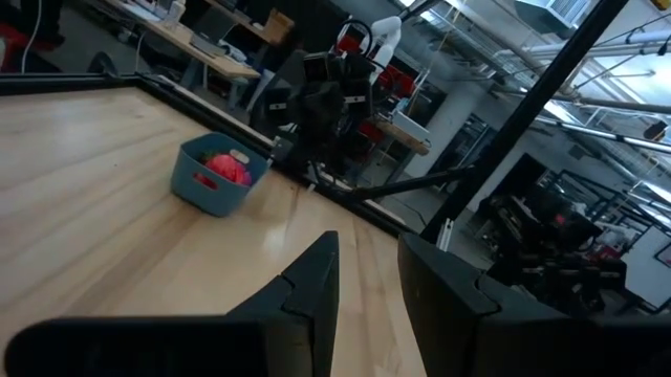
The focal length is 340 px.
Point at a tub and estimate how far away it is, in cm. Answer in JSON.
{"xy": [218, 172], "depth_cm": 44.7}
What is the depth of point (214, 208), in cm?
44.0
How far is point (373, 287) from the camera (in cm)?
54.3
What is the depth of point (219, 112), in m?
0.862
